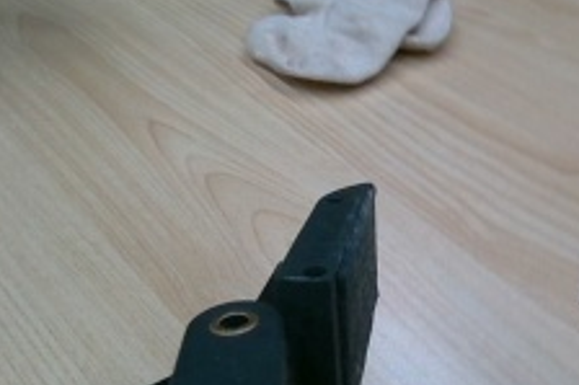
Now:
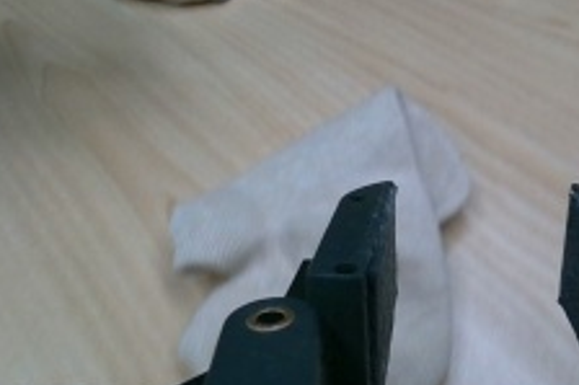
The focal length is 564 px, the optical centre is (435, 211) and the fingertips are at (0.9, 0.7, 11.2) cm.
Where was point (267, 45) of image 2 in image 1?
[231, 13]
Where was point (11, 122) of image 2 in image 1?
out of view
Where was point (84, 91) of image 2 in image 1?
[61, 37]
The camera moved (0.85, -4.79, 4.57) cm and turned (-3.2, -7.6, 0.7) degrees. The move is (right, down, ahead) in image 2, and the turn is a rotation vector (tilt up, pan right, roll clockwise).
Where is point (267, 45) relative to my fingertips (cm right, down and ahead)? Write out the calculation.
Match in image 1: (231, 13)
Lens distortion: small
Corrected for the turn = (231, 13) rotated by (3.2, 7.6, -0.7) degrees = (306, -13)
Disparity in y = -13 - 45 = -58 px
Pixels from centre = -13 - 211 = -224 px
Depth = (focal length × move down - pixels from centre × move ahead) / disparity = (564 × (-4.79) - (-224) × 4.57) / (-58) = (-2701.56 - (-1023.68)) / (-58) = -1677.88 / (-58) = 28.9 cm
Right of the camera = (x - centre x) × depth / focal length = (267 - 435) × 28.9 / 564 = -8.6 cm
Down from the camera = (y - centre y) × depth / focal length = (45 - 211) × 28.9 / 564 = -8.5 cm
Offset = (right, down, depth) - fingertips = (-8.6, -8.5, 28.9) - (0.9, 0.7, 11.2) = (-9.5, -9.2, 17.7) cm
Between the fingers? no
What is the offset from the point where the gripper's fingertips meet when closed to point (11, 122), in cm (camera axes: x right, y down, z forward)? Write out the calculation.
Match in image 1: out of view, so can't triangulate
Depth ≈ 24.1 cm
Right of the camera ≈ -18.3 cm
Down from the camera ≈ -3.8 cm
Offset = (right, down, depth) - fingertips = (-18.3, -3.8, 24.1) - (0.9, 0.7, 11.2) = (-19.2, -4.5, 12.9) cm
Between the fingers? no
